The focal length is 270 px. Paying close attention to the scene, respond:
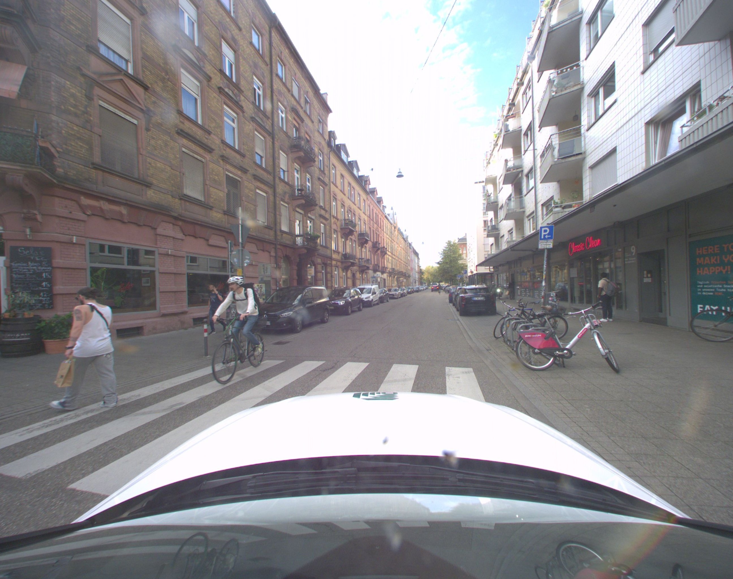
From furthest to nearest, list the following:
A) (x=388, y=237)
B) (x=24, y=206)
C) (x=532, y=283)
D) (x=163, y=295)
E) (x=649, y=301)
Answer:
(x=388, y=237) → (x=532, y=283) → (x=163, y=295) → (x=649, y=301) → (x=24, y=206)

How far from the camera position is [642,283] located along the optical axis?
28.9 ft

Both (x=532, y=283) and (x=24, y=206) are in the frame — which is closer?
(x=24, y=206)

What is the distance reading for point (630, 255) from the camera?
30.2ft

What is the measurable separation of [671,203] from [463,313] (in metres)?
8.36

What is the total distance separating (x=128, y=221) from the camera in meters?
9.09

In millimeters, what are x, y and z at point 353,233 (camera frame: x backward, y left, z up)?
(-31126, 2042, 6129)

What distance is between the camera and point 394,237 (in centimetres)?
6646

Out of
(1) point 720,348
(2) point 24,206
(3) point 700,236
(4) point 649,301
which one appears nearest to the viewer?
(1) point 720,348

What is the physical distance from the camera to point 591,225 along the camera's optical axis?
1030cm

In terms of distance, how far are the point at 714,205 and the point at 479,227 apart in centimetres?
4007

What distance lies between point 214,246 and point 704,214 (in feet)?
54.2

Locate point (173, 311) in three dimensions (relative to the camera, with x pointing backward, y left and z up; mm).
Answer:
(-10460, 7541, -892)

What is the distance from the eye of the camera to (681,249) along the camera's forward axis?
284 inches

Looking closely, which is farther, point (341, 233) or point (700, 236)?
point (341, 233)

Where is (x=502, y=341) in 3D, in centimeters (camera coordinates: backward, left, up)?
(-731, -348, -143)

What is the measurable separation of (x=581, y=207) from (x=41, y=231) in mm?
15031

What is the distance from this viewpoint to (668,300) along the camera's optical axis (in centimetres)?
772

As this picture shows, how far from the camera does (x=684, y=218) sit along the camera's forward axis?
7129 millimetres

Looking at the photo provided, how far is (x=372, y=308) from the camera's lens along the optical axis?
21.0 m

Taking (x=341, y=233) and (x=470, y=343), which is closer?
(x=470, y=343)

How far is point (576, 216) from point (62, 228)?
15.3 metres

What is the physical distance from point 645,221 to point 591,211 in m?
1.79
